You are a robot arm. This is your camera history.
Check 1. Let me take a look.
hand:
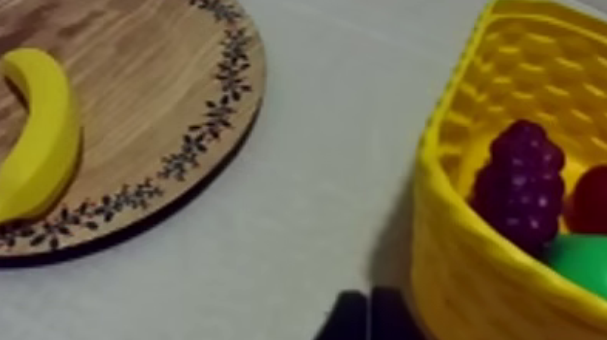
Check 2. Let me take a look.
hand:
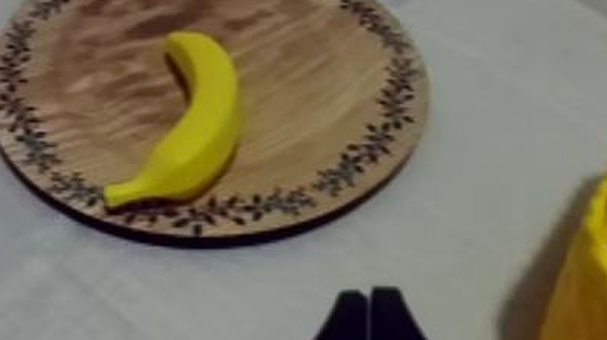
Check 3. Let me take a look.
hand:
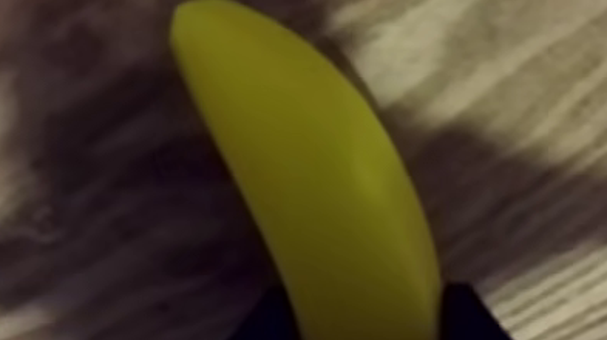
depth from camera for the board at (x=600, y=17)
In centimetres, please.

Maybe 11.5 centimetres.

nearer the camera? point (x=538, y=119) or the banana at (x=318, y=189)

Should be the banana at (x=318, y=189).

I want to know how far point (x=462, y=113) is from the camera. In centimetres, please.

The camera is 12.3 centimetres from point (x=462, y=113).

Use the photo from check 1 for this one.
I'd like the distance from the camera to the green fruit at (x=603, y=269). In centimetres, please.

26.4 centimetres, roughly.

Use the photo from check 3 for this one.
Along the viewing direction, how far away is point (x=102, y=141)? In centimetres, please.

Roughly 12.3 centimetres from the viewpoint.

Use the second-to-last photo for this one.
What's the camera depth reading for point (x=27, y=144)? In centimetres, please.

The depth is 31.8 centimetres.

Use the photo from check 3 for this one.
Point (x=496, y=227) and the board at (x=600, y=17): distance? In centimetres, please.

The distance is about 5.3 centimetres.

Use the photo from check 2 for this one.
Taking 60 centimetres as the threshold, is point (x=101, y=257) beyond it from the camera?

No

